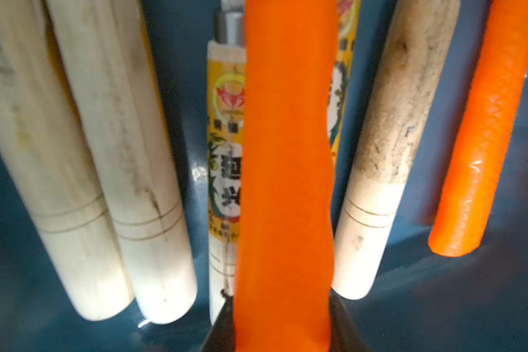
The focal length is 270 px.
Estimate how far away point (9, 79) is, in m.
0.07
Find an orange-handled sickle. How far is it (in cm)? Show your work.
Location: (511, 25)
Opposite edges: (474, 78), (521, 90)
Span in pixels = sqrt((521 - 474)**2 + (90 - 78)**2) = 49 px
True span ~ 2.0 cm
Depth = focal length * true span / span in pixels = 270 * 2.0 / 49 = 11.0 cm
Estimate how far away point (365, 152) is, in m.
0.11
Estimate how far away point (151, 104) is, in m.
0.08
